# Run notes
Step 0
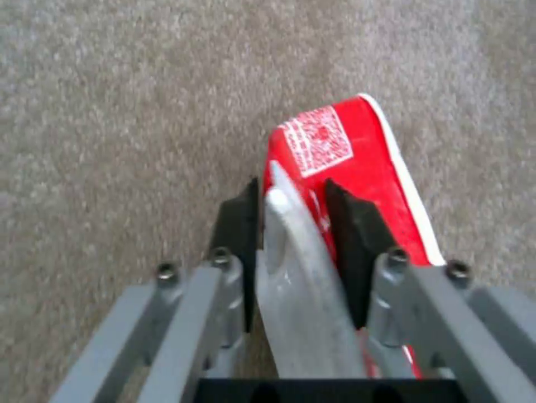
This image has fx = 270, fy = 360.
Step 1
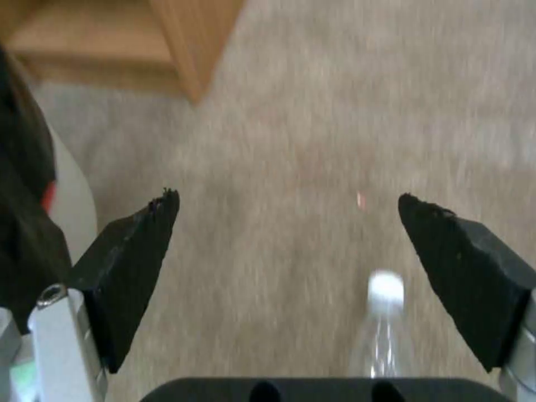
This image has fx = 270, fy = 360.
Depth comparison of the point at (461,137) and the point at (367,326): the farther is the point at (461,137).
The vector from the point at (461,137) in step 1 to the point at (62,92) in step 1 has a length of seventy centimetres.
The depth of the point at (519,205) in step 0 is nineteen centimetres.
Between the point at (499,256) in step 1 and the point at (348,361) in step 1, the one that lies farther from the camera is the point at (348,361) in step 1.
